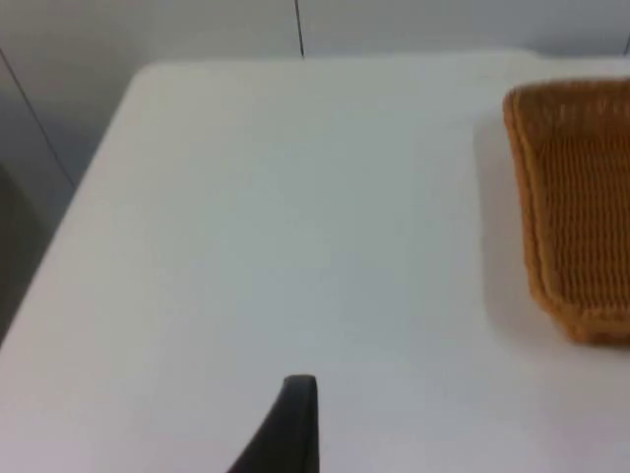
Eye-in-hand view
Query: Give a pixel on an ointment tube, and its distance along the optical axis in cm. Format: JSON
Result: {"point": null, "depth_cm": null}
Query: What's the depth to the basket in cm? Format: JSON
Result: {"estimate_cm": 56.2}
